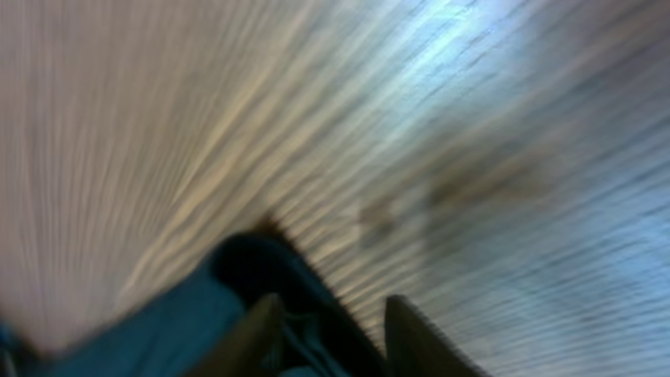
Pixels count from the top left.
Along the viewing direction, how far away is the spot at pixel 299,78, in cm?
11.3
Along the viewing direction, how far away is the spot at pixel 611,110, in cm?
7.7
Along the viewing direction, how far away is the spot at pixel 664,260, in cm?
8.4
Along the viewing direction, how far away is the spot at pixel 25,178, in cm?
26.7
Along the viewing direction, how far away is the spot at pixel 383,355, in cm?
14.6
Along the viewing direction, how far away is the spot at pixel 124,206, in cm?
20.8
